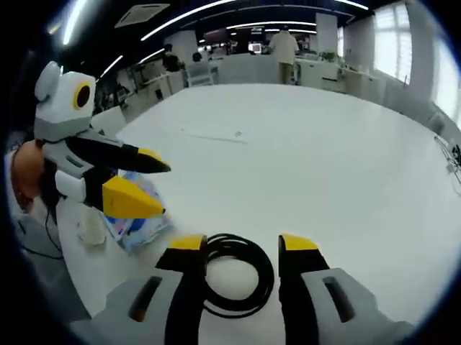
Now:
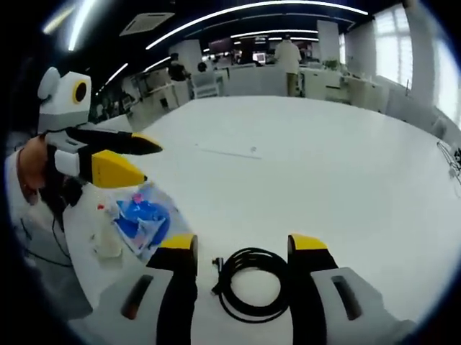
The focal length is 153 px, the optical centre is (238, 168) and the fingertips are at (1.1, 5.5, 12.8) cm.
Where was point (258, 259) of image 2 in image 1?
[233, 247]
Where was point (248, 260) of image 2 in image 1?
[222, 248]
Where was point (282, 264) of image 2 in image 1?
[260, 253]
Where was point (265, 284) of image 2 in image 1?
[241, 274]
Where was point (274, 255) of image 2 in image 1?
[250, 243]
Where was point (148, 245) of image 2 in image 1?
[128, 231]
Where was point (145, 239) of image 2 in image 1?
[125, 224]
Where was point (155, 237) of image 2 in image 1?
[134, 223]
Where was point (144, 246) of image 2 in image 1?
[124, 232]
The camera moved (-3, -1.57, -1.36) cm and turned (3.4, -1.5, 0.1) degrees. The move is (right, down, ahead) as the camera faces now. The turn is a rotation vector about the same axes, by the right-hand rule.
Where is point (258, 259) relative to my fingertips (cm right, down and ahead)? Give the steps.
Same point in image 1: (233, 247)
Lens distortion: too large to triangulate
Estimated depth ≈ 18.9 cm
Right of the camera ≈ 2.8 cm
Down from the camera ≈ 13.1 cm
Offset = (right, down, depth) − fingertips = (2.8, 13.1, 18.9) − (1.1, 5.5, 12.8) = (1.7, 7.6, 6.1) cm
Would the fingertips close on that exact spot? no
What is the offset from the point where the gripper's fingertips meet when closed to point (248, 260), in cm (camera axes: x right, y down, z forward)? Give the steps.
Same point in image 1: (222, 248)
Lens distortion: too large to triangulate
Estimated depth ≈ 19.0 cm
Right of the camera ≈ 1.4 cm
Down from the camera ≈ 13.2 cm
Offset = (right, down, depth) − fingertips = (1.4, 13.2, 19.0) − (1.1, 5.5, 12.8) = (0.3, 7.7, 6.2) cm
Would the fingertips close on that exact spot? no
